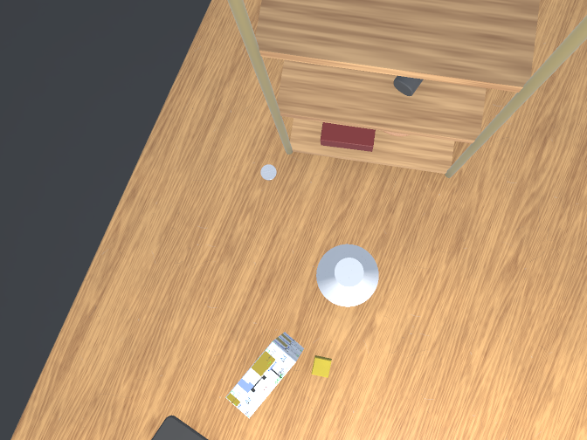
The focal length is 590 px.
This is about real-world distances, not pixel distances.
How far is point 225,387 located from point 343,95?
0.468 metres

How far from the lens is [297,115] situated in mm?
724

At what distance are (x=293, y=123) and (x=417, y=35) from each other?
0.404 metres

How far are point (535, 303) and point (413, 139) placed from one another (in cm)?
31.0

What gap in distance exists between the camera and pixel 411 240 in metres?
0.894

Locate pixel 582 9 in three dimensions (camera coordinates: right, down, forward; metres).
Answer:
(0.463, -0.339, 0.917)

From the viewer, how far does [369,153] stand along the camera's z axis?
0.901 m

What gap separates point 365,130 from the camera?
0.872 m

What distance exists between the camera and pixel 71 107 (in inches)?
66.23

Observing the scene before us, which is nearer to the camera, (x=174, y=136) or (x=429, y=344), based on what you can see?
(x=429, y=344)

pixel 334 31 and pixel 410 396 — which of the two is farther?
pixel 410 396

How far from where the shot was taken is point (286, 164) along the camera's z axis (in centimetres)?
92.3

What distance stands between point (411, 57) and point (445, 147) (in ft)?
1.279

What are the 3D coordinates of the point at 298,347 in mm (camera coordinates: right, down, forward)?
(7, 184, 852)

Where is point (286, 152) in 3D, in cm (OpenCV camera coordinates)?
(-1.1, -10.6, 92.1)

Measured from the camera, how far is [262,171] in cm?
92.3

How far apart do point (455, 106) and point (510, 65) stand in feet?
0.624

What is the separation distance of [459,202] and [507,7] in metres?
0.410

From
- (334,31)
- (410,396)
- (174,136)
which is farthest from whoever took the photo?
(174,136)

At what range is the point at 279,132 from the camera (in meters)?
0.797

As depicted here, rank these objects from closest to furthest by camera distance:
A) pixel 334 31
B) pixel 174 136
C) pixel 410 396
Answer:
pixel 334 31
pixel 410 396
pixel 174 136

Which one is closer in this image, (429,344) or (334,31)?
(334,31)

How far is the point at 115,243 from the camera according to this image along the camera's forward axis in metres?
0.929
